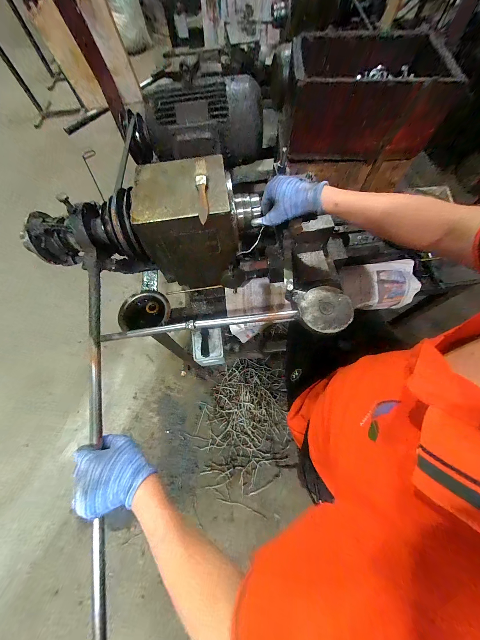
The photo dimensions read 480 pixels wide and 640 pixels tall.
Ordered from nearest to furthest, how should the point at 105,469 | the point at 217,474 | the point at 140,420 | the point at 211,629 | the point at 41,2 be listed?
the point at 211,629 → the point at 105,469 → the point at 41,2 → the point at 217,474 → the point at 140,420

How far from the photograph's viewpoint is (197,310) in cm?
65.0

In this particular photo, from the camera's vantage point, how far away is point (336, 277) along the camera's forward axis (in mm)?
483

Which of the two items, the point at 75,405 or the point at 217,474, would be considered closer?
the point at 217,474

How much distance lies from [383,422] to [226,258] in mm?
398

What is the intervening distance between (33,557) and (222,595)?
1.537 metres

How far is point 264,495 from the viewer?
1061 millimetres

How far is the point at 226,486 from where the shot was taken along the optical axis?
3.516ft

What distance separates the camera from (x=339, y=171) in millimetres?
634

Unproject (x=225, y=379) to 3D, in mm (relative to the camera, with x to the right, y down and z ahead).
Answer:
(-81, 335, 1244)

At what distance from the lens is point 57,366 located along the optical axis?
1321 mm

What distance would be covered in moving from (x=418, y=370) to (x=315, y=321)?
0.844 feet

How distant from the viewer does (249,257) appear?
557 mm

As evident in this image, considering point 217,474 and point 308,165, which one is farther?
point 217,474

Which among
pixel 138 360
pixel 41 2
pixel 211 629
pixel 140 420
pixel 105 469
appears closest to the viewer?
pixel 211 629

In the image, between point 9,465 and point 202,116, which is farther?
point 9,465

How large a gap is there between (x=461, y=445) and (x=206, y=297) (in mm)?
590

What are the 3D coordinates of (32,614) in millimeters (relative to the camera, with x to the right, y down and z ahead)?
(-930, 1318, 984)

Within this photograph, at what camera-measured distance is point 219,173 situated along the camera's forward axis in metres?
0.410

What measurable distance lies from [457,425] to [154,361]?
136.9cm

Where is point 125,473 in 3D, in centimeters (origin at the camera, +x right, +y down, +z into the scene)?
(-17.0, 22.7, 32.4)

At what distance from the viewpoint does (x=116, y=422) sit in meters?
1.213

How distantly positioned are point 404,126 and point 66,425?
6.227 feet
